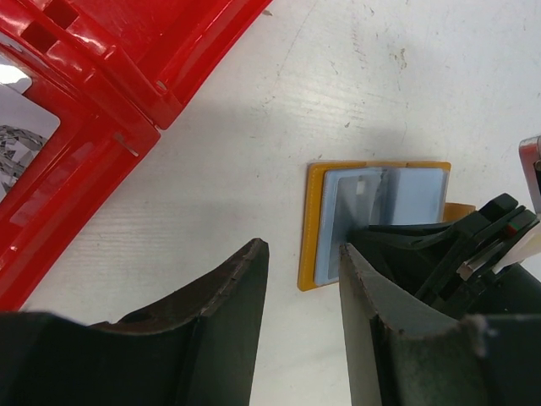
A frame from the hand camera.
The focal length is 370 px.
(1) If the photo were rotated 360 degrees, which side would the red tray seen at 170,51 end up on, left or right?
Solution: left
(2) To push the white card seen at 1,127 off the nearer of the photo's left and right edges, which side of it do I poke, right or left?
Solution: right
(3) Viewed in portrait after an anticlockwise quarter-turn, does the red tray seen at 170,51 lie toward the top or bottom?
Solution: bottom
